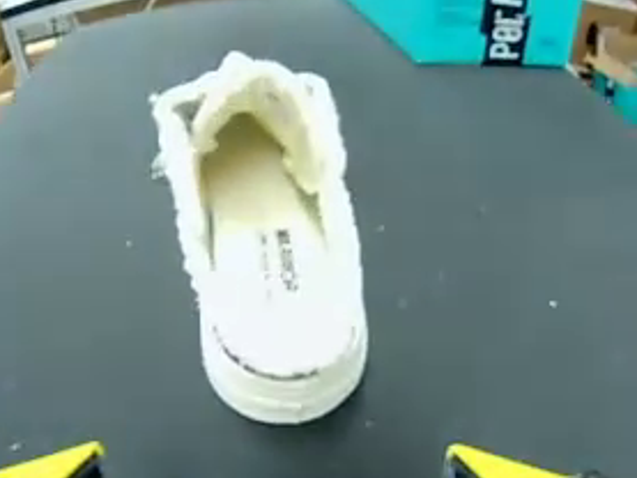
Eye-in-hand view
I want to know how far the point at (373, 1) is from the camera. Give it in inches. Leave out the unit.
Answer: 22.8
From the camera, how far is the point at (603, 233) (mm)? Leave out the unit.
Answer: 306
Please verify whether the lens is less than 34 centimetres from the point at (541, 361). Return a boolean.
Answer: True
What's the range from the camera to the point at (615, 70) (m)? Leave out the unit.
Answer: 1.442
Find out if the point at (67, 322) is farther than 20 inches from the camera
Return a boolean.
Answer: False
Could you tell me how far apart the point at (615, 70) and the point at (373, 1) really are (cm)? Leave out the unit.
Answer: 136.7
